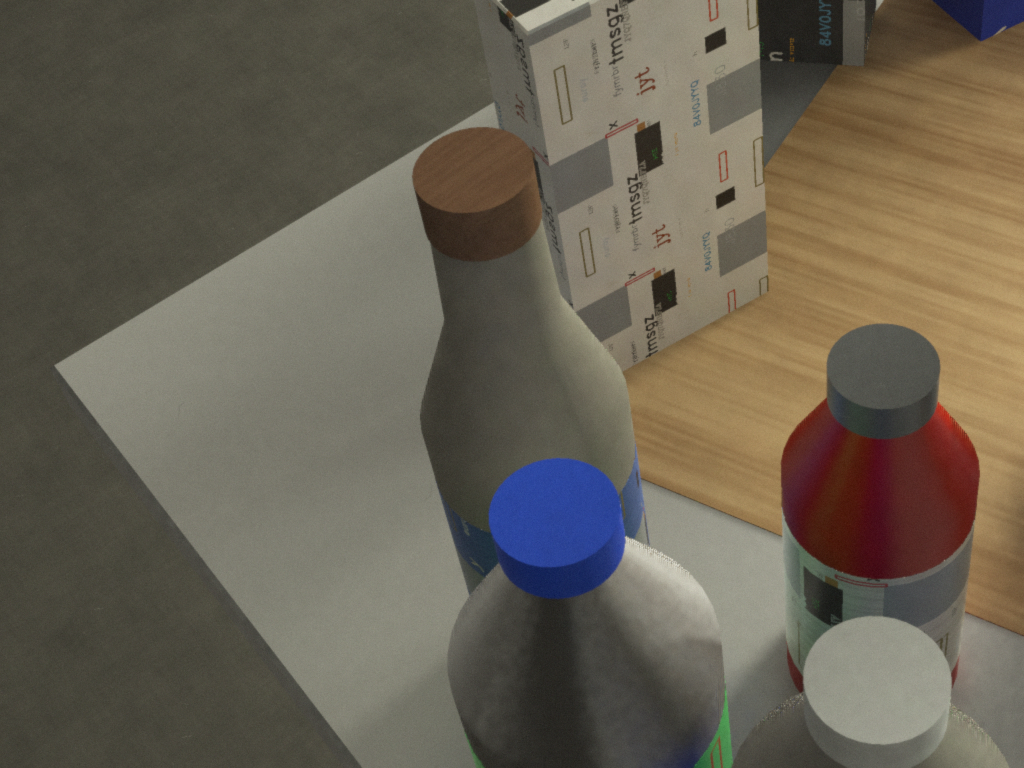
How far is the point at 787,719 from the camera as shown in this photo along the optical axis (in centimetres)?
39.5

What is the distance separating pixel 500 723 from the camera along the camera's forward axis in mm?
421

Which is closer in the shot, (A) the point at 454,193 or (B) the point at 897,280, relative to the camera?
(A) the point at 454,193

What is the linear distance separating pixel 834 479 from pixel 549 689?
4.66 inches

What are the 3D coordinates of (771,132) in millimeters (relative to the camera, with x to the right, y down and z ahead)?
(112, -109, 750)

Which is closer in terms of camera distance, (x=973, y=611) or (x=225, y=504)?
(x=973, y=611)

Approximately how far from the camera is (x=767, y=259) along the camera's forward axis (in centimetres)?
67.7

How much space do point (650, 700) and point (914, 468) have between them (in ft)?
0.367

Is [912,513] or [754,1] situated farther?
[754,1]

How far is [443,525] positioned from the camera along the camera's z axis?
643 millimetres

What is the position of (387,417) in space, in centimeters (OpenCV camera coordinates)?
(-4.9, 1.3, 67.9)

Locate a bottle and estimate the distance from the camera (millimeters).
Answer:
[585, 638], 403 millimeters

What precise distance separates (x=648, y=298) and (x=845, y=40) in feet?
0.600

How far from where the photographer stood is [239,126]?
1.819 metres

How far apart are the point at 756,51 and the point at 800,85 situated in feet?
0.579

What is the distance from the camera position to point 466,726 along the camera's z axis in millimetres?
435

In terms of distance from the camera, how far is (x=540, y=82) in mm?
553

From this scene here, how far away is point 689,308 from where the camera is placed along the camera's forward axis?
0.671m
